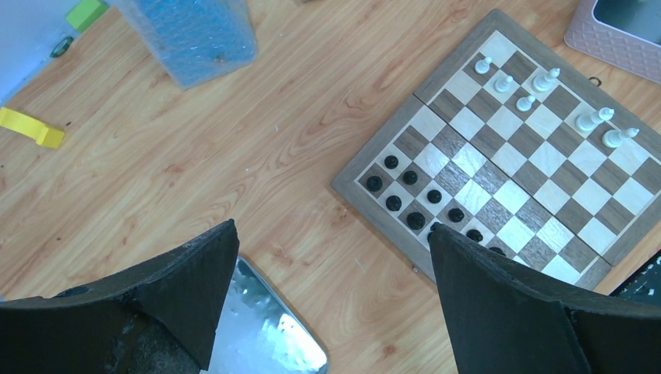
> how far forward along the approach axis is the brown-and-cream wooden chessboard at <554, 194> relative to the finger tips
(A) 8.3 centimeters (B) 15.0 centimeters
B
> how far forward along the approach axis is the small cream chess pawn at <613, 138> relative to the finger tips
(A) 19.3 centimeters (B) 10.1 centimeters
A
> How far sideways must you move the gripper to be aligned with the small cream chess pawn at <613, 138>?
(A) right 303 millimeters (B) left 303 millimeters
A
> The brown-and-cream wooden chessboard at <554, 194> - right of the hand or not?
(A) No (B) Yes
B
